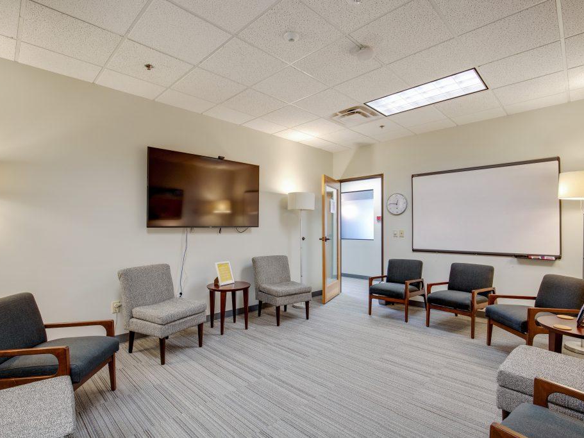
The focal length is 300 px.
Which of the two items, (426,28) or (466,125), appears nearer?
(426,28)

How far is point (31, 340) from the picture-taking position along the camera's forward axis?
2171 millimetres

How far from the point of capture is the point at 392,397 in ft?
7.84

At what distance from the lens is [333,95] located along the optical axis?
3.63m

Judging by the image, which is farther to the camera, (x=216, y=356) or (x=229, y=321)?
(x=229, y=321)

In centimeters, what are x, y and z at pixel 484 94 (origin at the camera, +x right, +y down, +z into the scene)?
(229, -148, 363)

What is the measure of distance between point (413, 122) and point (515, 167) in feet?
4.94

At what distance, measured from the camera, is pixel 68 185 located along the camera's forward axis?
3.11 m

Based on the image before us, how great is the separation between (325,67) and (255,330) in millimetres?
3190

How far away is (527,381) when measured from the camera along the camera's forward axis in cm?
175

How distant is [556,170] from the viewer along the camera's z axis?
3.92m

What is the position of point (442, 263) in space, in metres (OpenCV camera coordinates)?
(2.42, 0.71, 4.88)

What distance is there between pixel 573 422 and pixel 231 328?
3339 millimetres

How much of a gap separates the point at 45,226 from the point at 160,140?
1.57 metres

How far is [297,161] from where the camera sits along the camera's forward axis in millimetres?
5588

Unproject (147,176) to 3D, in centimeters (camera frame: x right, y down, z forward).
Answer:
(-175, -52, 362)

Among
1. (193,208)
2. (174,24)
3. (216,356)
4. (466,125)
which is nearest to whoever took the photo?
(174,24)

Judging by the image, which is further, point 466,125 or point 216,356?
point 466,125

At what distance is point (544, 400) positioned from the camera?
5.22 ft

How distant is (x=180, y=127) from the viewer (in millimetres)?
4005

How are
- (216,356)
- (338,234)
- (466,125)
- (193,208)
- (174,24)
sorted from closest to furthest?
1. (174,24)
2. (216,356)
3. (193,208)
4. (466,125)
5. (338,234)

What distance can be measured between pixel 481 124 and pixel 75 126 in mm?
5314

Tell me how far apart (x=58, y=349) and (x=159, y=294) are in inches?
60.8
